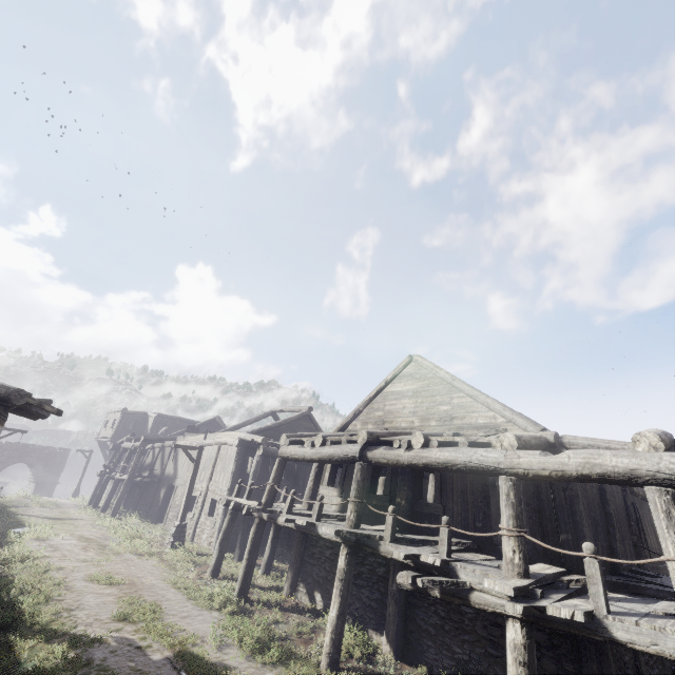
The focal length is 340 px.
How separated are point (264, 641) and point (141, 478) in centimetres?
2277

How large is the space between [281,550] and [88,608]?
10.6m

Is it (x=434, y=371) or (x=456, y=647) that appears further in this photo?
(x=434, y=371)

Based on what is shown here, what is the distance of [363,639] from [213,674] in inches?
165

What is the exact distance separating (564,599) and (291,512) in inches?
310

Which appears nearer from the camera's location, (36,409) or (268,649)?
(268,649)

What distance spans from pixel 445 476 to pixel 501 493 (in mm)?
3515

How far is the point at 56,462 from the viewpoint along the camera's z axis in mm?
39188

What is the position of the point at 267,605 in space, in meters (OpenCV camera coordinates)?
(-2.34, 8.97, 11.28)

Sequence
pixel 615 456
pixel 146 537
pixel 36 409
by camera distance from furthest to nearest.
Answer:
pixel 146 537, pixel 36 409, pixel 615 456

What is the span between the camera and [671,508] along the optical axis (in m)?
5.15

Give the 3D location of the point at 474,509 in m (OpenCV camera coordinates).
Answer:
(3.76, 4.75, 9.29)

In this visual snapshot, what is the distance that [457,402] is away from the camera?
11.2 m

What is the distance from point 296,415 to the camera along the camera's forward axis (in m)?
22.9

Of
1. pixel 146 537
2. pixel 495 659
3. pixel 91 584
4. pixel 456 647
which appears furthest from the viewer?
pixel 146 537

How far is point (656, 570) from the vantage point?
1093 centimetres

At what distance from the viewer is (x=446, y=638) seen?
8461 millimetres

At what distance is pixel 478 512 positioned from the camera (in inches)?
361

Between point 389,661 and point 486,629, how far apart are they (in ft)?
8.55

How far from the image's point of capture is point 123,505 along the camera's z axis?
26641 mm

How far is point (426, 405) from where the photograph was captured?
39.5ft

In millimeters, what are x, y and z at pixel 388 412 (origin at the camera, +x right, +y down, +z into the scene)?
(2009, 2962, 13258)

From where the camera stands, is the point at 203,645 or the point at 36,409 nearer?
the point at 203,645
